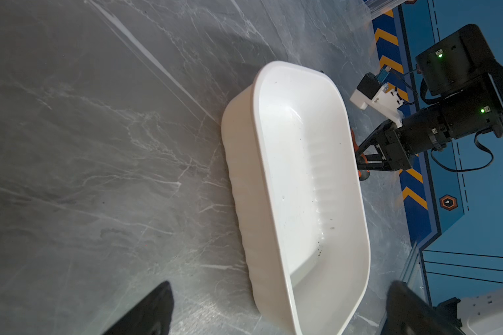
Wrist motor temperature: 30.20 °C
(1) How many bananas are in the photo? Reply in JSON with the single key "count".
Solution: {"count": 0}
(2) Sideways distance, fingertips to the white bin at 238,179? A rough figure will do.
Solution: 38 mm to the left.
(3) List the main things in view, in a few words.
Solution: White bin, black robot arm, grey marbled surface, blue panels
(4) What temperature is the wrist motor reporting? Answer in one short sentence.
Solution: The wrist motor is reporting 30.20 °C.
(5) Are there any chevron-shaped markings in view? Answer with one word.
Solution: Yes
